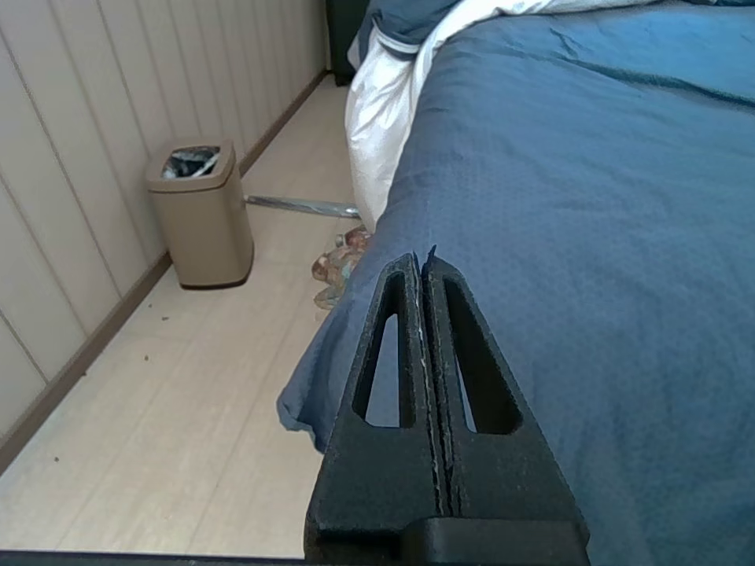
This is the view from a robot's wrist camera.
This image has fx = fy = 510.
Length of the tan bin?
I'd say 0.309 m.

